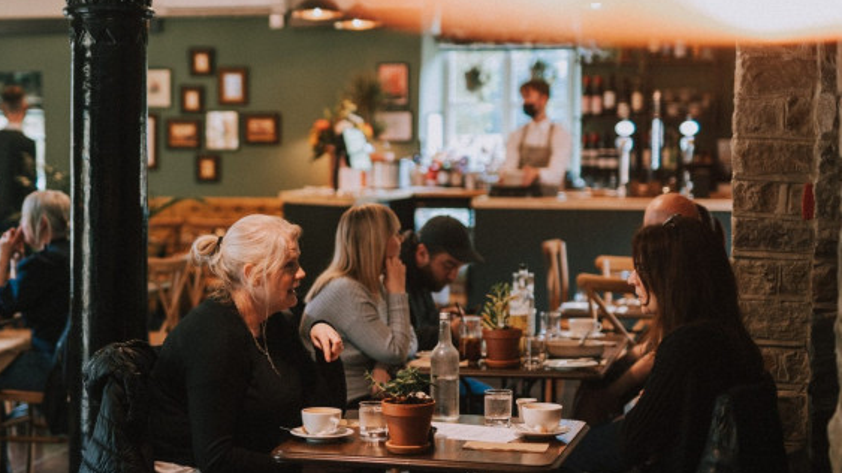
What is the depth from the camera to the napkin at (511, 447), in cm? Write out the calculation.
Opposite edges: (462, 446), (549, 447)
True span parallel to the image plane ~ 21.5 cm
Apparent span = sqrt((549 - 462)**2 + (447 - 446)**2) = 87 px
Focal length ~ 1390 px
Depth = focal length * true span / apparent span = 1390 * 21.5 / 87 = 343.5 cm
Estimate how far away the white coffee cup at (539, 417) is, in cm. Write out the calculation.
Opposite edges: (521, 417), (561, 417)
True span parallel to the image plane ~ 10.4 cm
Apparent span = 561 - 521 = 40 px
Depth = focal length * true span / apparent span = 1390 * 10.4 / 40 = 361.4 cm
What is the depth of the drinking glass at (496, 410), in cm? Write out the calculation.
Opposite edges: (498, 389), (498, 425)
True span parallel to the image plane ~ 9.8 cm
Apparent span = 425 - 389 = 36 px
Depth = focal length * true span / apparent span = 1390 * 9.8 / 36 = 378.4 cm
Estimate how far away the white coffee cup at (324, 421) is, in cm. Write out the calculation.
Opposite edges: (301, 419), (341, 419)
True span parallel to the image plane ~ 10.1 cm
Apparent span = 341 - 301 = 40 px
Depth = focal length * true span / apparent span = 1390 * 10.1 / 40 = 351.0 cm
